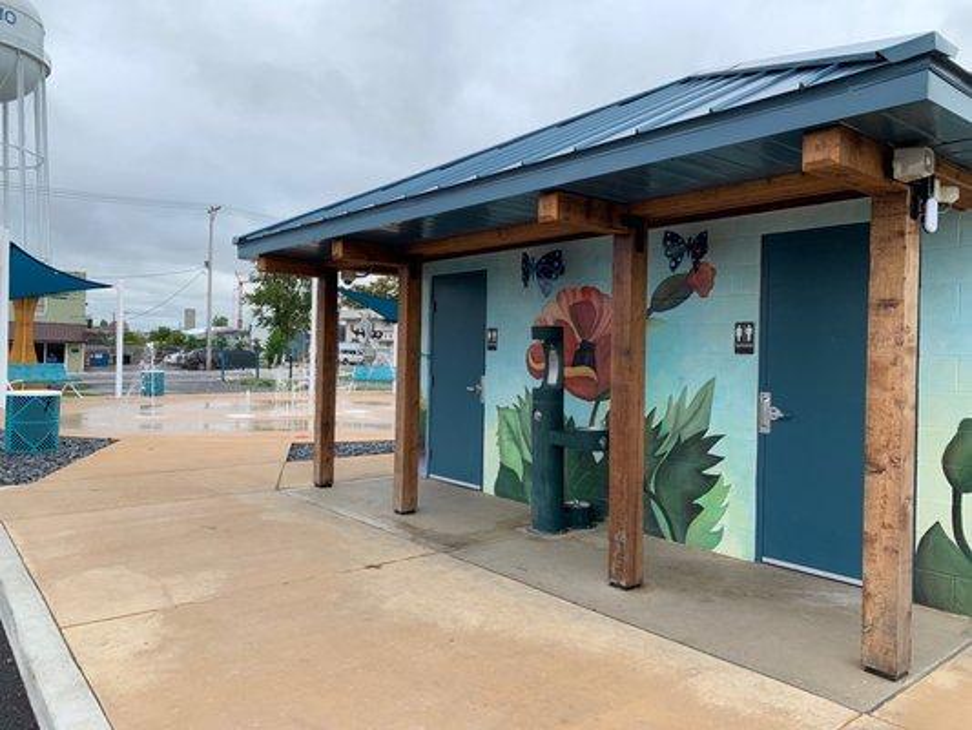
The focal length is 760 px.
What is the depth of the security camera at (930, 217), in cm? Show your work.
Edge pixels: (931, 196), (929, 233)
Real size ≈ 17.2 cm
Apparent size = √((931 - 929)² + (233 - 196)²) = 37 px
Depth = focal length · real size / apparent size = 760 · 17.2 / 37 = 353.3 cm
